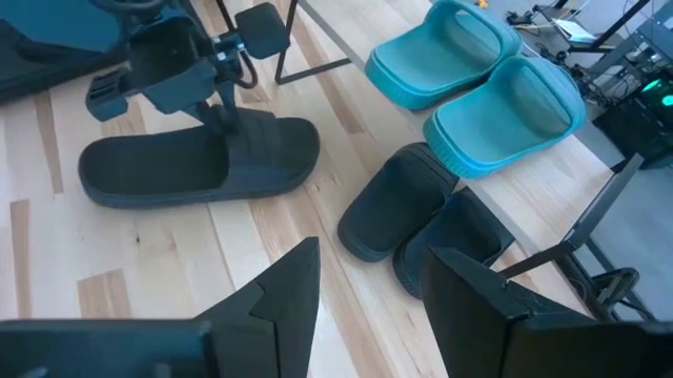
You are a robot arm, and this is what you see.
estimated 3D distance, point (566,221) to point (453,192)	6.1 inches
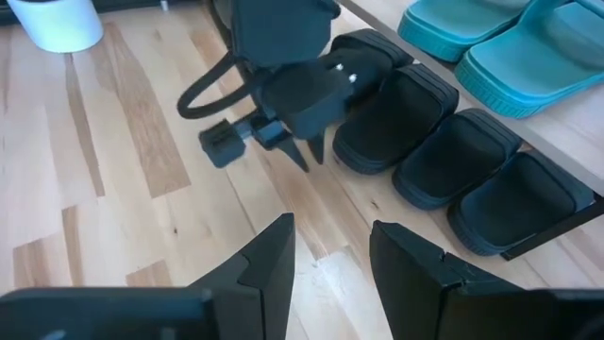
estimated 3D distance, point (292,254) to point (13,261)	13.9 inches
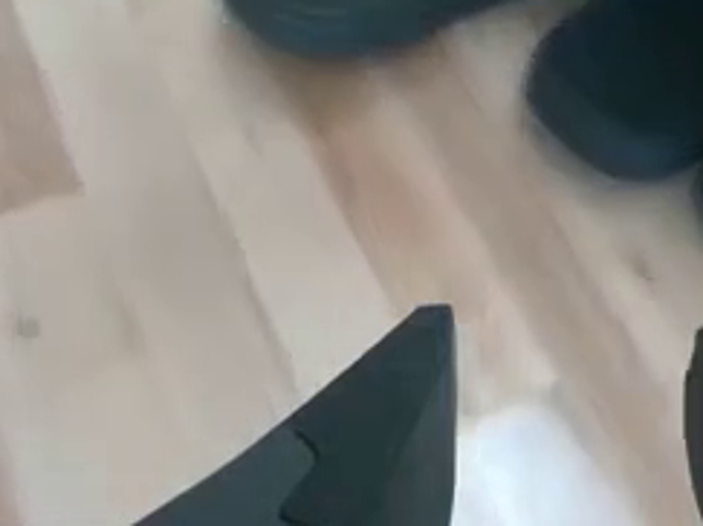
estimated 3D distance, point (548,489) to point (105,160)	8.3 inches
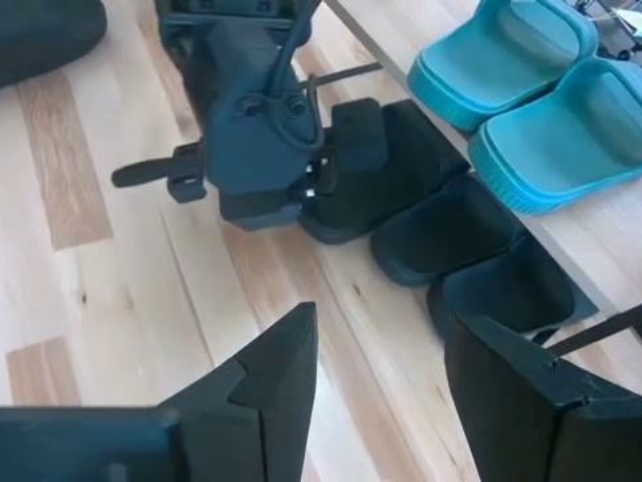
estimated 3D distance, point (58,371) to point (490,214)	16.4 inches
